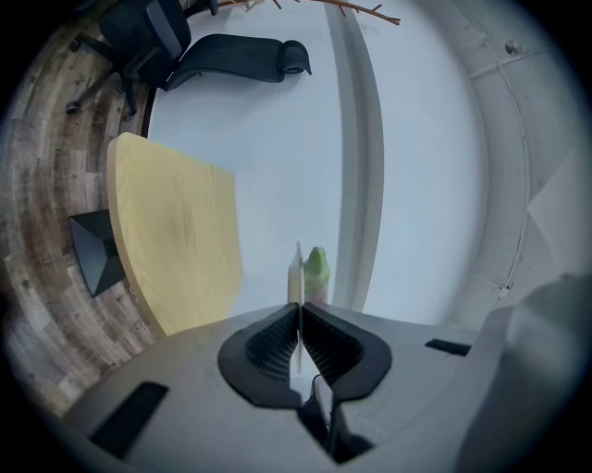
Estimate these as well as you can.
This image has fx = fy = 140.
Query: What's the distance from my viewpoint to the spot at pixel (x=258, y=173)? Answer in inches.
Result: ~27.0 inches
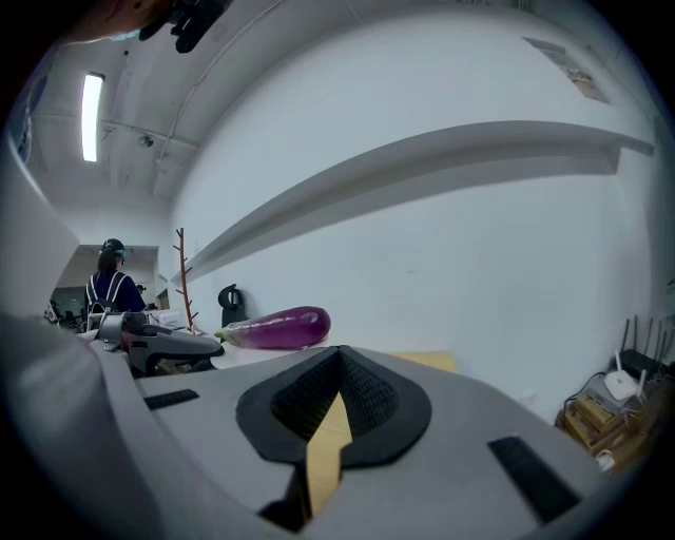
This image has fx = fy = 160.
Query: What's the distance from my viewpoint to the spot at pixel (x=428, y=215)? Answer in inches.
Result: ~21.0 inches
